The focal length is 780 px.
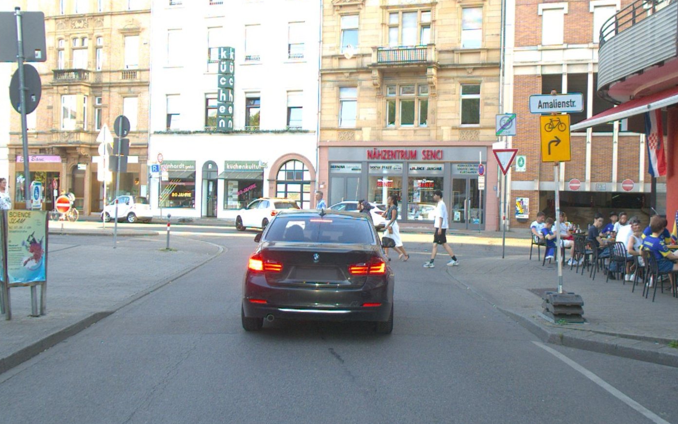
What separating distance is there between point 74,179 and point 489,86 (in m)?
28.5

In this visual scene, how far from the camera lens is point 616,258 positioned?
51.2 feet

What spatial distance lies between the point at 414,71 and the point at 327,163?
281 inches

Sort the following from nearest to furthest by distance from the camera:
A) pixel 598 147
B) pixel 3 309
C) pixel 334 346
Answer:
pixel 334 346 → pixel 3 309 → pixel 598 147

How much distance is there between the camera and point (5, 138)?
55.0 metres

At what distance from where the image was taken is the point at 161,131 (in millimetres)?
49987

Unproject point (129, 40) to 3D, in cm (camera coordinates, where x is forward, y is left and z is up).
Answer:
(5122, 1356, 1063)

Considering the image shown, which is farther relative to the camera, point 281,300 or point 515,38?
point 515,38

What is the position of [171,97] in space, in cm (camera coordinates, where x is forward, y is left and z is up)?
(5004, 1060, 693)

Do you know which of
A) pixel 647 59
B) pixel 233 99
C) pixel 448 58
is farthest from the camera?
pixel 233 99

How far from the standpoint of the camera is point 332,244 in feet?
28.3

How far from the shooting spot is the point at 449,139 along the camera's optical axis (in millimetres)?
42952

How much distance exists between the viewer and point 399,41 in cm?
4426

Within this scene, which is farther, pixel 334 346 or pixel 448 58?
pixel 448 58

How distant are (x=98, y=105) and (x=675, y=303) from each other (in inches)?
1812

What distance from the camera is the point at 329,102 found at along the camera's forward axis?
45703 mm

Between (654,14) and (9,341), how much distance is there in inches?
466

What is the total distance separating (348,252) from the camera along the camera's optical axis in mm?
8522

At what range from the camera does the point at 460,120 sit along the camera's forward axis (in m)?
42.9

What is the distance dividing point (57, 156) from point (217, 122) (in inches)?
473

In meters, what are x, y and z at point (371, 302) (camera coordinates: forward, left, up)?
(8.49, -0.36, -0.94)

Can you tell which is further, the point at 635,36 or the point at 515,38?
the point at 515,38

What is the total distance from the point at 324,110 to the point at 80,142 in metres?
16.8
